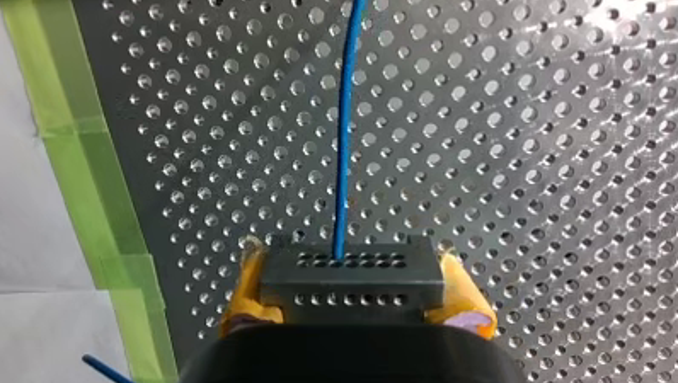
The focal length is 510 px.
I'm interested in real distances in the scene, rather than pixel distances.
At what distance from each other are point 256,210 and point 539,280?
20.1 centimetres

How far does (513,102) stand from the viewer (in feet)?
1.051

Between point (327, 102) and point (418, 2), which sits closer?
point (418, 2)

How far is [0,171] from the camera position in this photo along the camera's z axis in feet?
1.227

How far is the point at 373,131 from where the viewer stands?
0.333m

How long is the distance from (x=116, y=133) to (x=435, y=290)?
0.994ft

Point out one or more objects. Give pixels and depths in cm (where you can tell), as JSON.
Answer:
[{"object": "blue cable", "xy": [346, 137]}, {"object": "dark grey connector", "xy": [351, 266], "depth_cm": 12.2}]

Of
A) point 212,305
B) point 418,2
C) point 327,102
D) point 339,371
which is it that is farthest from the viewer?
point 212,305

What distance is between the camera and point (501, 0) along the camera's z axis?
0.302 meters

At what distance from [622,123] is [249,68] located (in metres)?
0.234

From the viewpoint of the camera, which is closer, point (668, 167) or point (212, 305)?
point (668, 167)

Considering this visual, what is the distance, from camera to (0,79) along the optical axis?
35.3 centimetres

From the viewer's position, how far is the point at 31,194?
0.376 metres

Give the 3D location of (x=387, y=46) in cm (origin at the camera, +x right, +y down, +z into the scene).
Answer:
(3.0, -8.9, 31.7)

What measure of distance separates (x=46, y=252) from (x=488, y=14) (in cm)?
35.3

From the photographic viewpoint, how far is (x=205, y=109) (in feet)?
1.123

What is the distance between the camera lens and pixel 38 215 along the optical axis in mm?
381

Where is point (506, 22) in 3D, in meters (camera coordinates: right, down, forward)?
(0.099, -0.100, 0.305)
